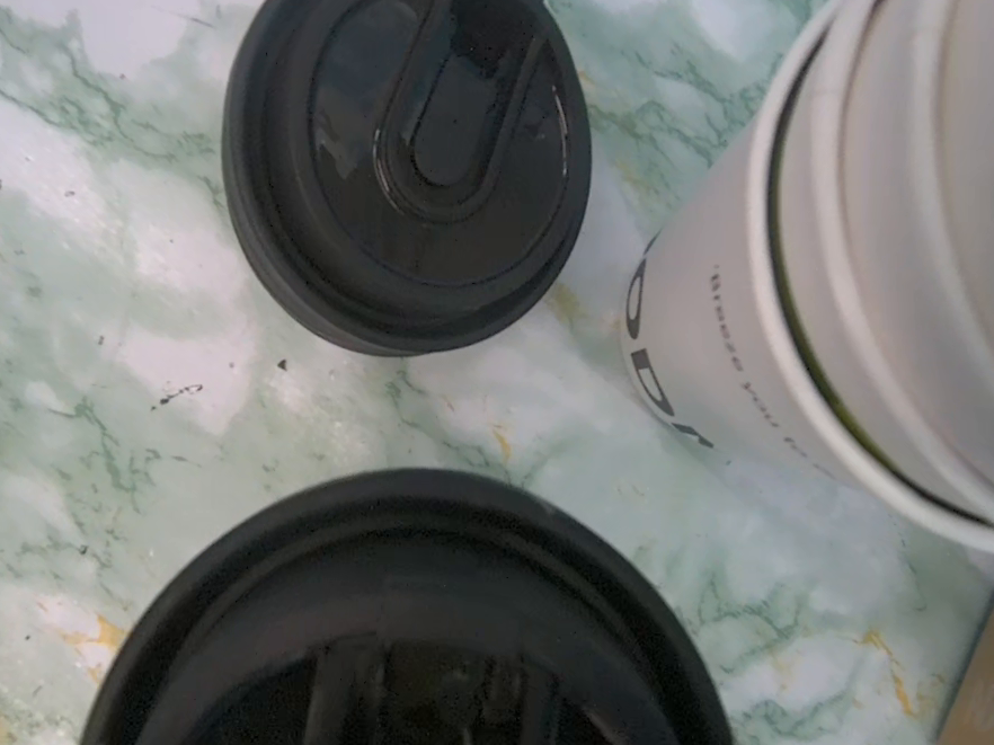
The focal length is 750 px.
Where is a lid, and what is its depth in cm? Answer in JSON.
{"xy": [402, 136], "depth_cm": 16.1}
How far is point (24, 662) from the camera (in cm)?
20.2
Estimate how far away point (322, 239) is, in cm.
15.6
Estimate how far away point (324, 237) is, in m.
0.15
